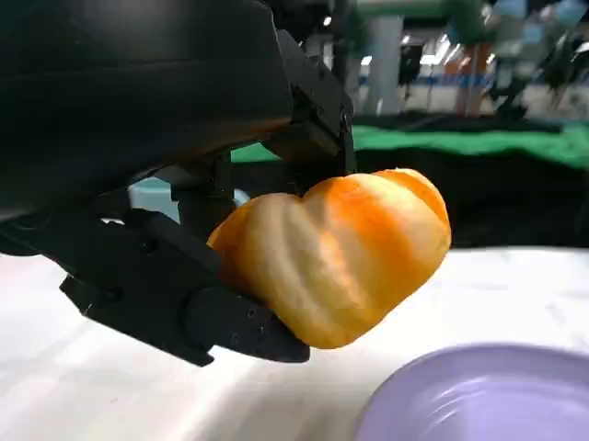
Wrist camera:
**Less than 30 centimeters from the camera: is that where the plate @ (479, 395) is? (yes/no)**
yes

**I need the actual distance from the green strip @ (515, 142) to point (271, 403), not the on-screen one. I need it in centimetres.**
65.2 centimeters

**distance camera the green strip @ (515, 142)
I need it in centimetres.**
64.8 centimeters

**Give the 3D distance separating the plate @ (479, 395) and point (443, 405). I need it in centimetres.**
2.2 centimeters

